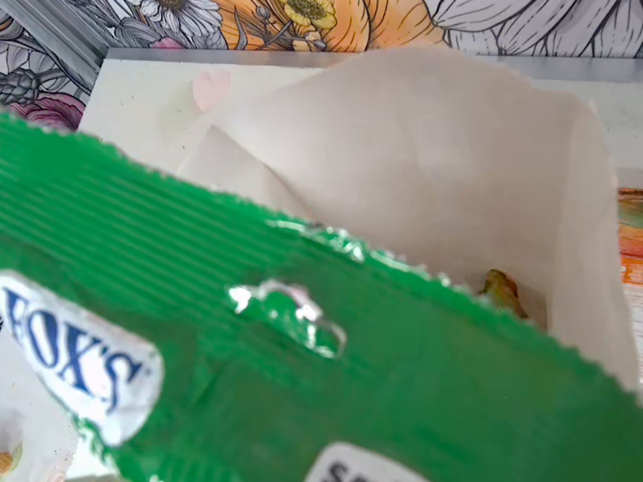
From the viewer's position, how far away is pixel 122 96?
0.635m

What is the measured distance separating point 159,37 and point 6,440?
0.484 meters

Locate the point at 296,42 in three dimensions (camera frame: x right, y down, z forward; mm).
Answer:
(-26, -194, 558)

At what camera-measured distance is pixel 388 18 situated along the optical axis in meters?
0.478

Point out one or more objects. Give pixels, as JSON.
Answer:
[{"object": "green packet", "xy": [333, 391]}]

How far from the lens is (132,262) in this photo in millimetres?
74

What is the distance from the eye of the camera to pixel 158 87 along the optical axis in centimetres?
61.3

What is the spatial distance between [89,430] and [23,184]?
0.038 m

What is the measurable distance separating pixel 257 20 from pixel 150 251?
0.524m

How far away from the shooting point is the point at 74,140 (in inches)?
3.24

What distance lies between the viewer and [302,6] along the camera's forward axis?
1.666ft

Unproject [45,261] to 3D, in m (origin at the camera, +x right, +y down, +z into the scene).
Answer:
(-0.042, 0.004, 0.076)

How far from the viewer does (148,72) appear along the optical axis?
24.79 inches

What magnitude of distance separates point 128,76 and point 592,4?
0.512 metres

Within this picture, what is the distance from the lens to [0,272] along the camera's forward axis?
0.077 meters
